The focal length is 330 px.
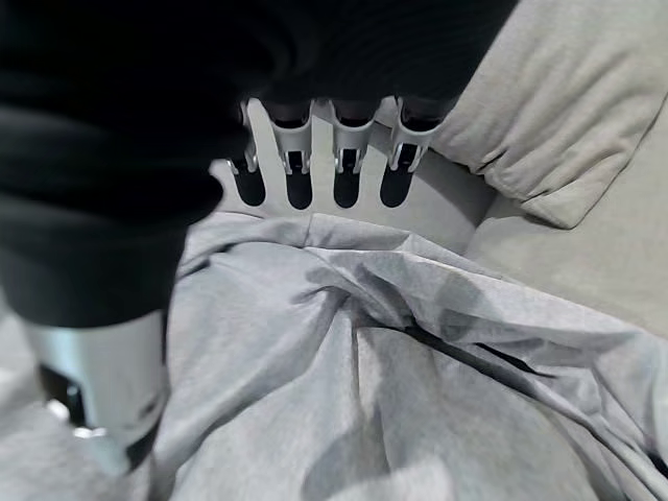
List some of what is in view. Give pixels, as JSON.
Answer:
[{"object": "cloth", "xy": [398, 354]}]

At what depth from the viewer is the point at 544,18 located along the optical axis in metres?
0.305

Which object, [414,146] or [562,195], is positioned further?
[562,195]

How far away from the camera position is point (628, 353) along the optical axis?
0.162 meters

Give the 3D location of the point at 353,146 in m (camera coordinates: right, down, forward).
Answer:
(0.015, -0.052, 0.142)

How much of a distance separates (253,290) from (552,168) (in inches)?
13.35

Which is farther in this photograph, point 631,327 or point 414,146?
point 631,327

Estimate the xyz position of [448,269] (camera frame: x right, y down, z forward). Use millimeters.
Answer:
(73, 2, 186)

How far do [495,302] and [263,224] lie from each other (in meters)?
0.170

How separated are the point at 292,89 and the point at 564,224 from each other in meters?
0.375

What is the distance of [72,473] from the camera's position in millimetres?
116

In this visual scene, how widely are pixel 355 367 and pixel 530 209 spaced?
321 millimetres

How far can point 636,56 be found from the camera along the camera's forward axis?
0.295 meters

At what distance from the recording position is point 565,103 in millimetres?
324

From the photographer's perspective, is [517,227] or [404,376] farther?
[517,227]

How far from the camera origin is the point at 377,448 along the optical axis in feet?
0.497

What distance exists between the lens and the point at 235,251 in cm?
24.9

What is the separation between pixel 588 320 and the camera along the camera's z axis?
0.545 ft
